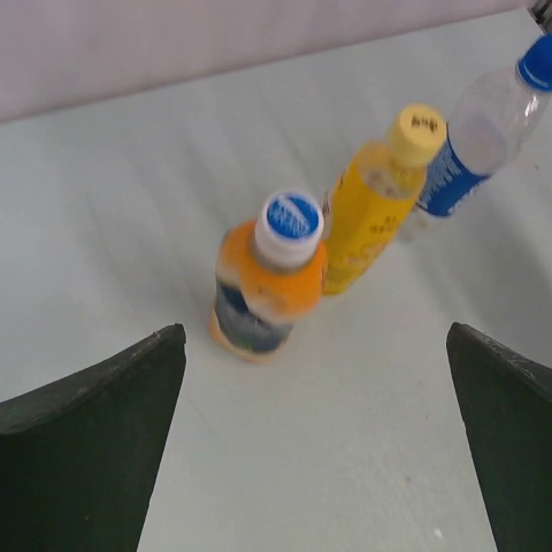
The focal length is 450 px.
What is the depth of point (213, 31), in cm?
43.7
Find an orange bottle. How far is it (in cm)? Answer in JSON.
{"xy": [258, 301], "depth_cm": 24.5}
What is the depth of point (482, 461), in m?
0.117
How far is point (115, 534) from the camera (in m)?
0.099
